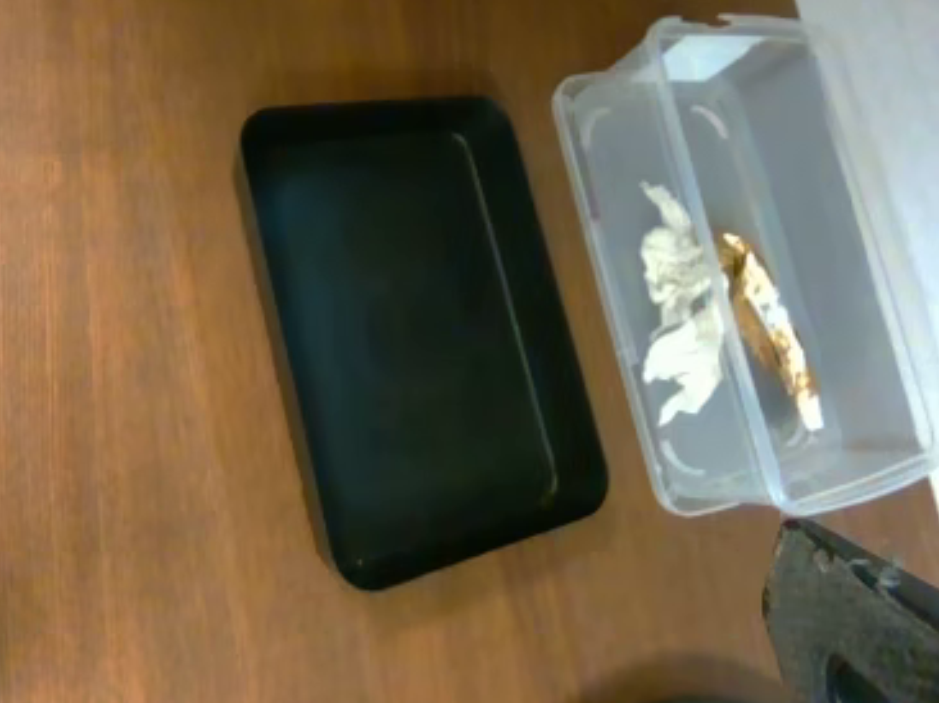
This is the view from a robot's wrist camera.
In the real world, how long is the black tray?
(a) 131 millimeters
(b) 281 millimeters
(c) 61 millimeters
b
